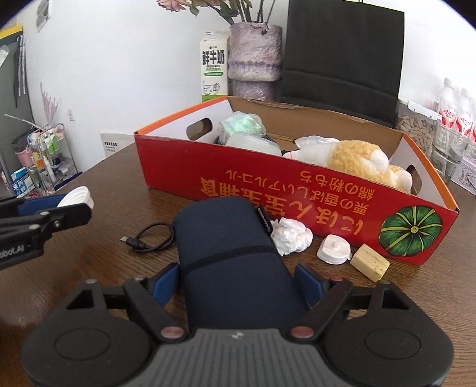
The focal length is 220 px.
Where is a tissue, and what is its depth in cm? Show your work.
Pixel: (290, 235)
Edge pixels: (288, 218), (295, 251)
Span in the image = √((295 - 288)² + (251 - 218)²) = 34 px
Physical span ≈ 2.6 cm
Depth = focal length × physical span / span in the image = 220 × 2.6 / 34 = 16.8 cm
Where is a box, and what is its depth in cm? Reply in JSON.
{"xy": [333, 202], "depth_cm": 15.9}
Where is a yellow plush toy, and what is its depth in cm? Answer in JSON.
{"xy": [356, 157], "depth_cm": 14.7}
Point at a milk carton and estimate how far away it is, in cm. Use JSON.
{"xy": [214, 46], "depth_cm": 42.1}
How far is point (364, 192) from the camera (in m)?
0.14
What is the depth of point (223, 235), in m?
0.15
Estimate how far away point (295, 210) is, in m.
0.18
